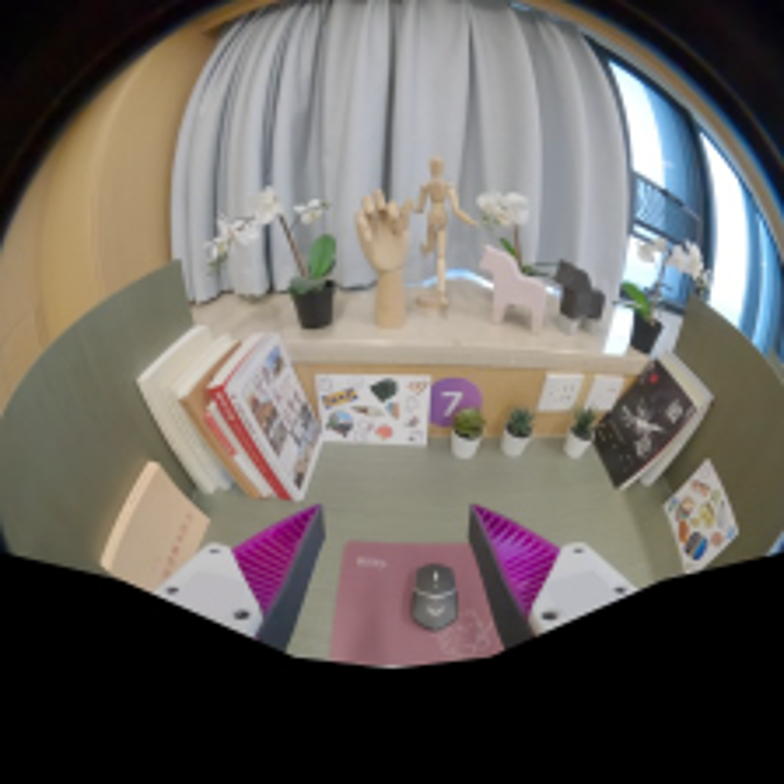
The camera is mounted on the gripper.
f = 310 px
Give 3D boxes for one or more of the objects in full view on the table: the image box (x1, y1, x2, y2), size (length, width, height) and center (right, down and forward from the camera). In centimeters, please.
1. small potted succulent: [452, 410, 486, 458], [6.4, 3.4, 9.3], [14.3, 8.7, 56.7] cm

